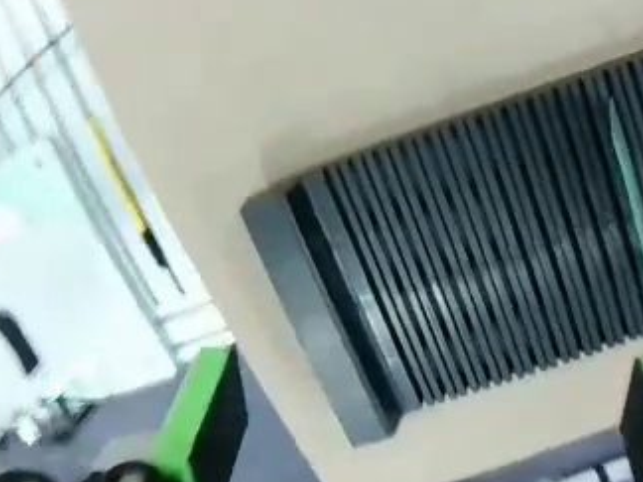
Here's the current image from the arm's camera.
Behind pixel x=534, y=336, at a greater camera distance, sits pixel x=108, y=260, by 18.1 cm.
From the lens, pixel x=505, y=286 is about 43.0 cm away.
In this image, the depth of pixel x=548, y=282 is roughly 42.7 cm.
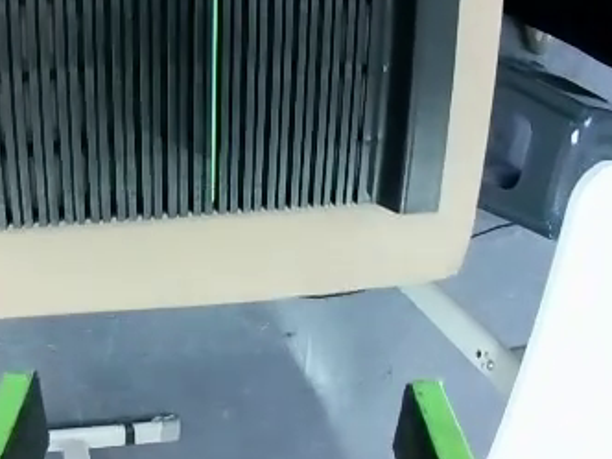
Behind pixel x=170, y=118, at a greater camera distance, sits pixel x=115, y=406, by 114.6 cm.
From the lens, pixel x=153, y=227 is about 42.0 cm away.
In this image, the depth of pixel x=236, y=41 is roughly 37.4 cm.
